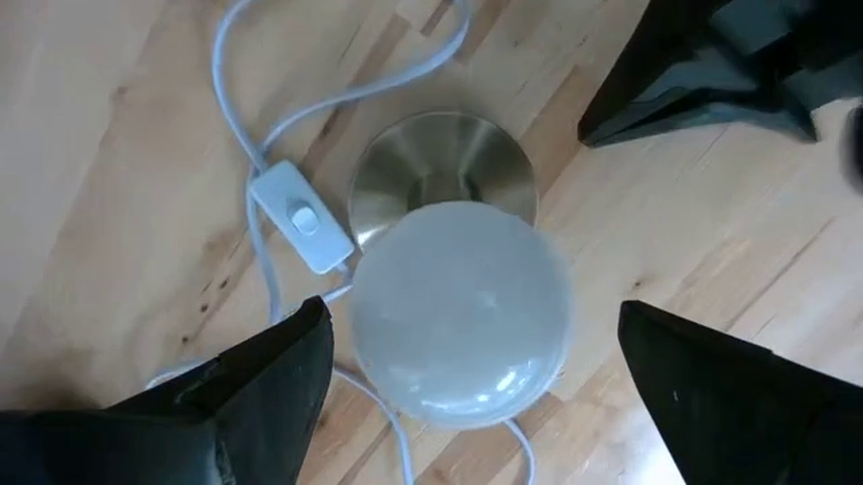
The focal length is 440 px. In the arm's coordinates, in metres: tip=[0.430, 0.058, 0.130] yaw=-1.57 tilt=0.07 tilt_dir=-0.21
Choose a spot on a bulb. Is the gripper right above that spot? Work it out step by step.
Bulb: pixel (459, 317)
Spot straight below the gripper: (478, 318)
Gap right in the image ≈ -0.005 m
Gap up in the image ≈ 0.005 m
Image right, in the arm's axes = (cos(yaw), sin(yaw)) = (cos(-1.57), sin(-1.57)) = (0.001, -1.000)
Image up, in the arm's axes = (-sin(yaw), cos(yaw)) = (1.000, 0.001)
Move = gap right × image right + gap up × image up = -0.005 × (0.001, -1.000) + 0.005 × (1.000, 0.001) = (0.005, 0.005) m
Goal = tip + move = (0.430, 0.058) + (0.005, 0.005) = (0.435, 0.063) m
Distance to move = √(0.005² + 0.005²) = 0.007 m
Lined up (within 0.02 m)? 0.007 < 0.02, so yes
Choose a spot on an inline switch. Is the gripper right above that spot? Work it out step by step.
Inline switch: pixel (309, 221)
Spot straight below the gripper: (478, 318)
Gap right in the image ≈ -0.074 m
Gap up in the image ≈ -0.004 m
Image right, in the arm's axes = (cos(yaw), sin(yaw)) = (cos(-1.57), sin(-1.57)) = (0.001, -1.000)
Image up, in the arm's axes = (-sin(yaw), cos(yaw)) = (1.000, 0.001)
Move = gap right × image right + gap up × image up = -0.074 × (0.001, -1.000) + (-0.004) × (1.000, 0.001) = (-0.004, 0.074) m
Goal = tip + move = (0.430, 0.058) + (-0.004, 0.074) = (0.426, 0.132) m
Distance to move = √((-0.004)² + 0.074²) = 0.074 m
Lined up (within 0.02 m)? 0.074 ≥ 0.02, so no
